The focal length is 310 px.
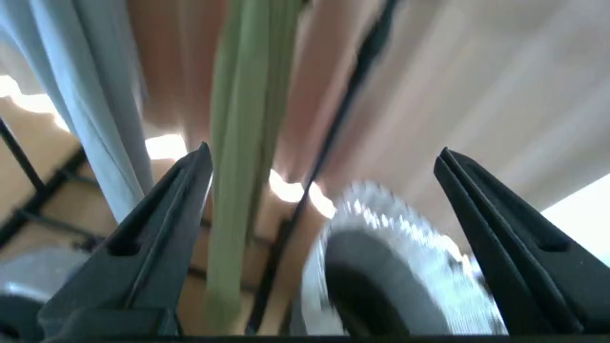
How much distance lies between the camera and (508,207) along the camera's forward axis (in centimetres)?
9.3

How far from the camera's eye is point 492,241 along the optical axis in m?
0.10

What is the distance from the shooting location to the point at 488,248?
0.10 meters
